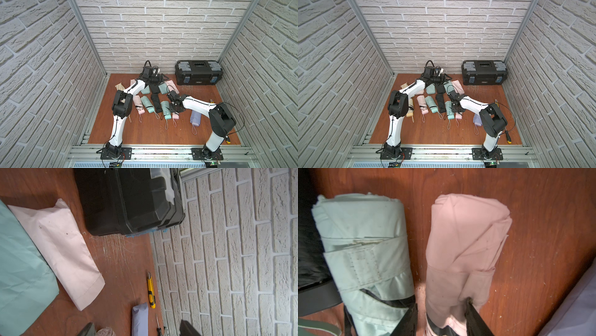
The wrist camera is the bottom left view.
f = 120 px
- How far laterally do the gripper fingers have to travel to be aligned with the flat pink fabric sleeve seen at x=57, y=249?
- I'd say 13.2 centimeters to the left.
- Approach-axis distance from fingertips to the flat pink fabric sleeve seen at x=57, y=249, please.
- Around 12.1 centimeters forward.
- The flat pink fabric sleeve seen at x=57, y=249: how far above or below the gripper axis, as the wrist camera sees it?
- The flat pink fabric sleeve seen at x=57, y=249 is 0.6 centimeters up.
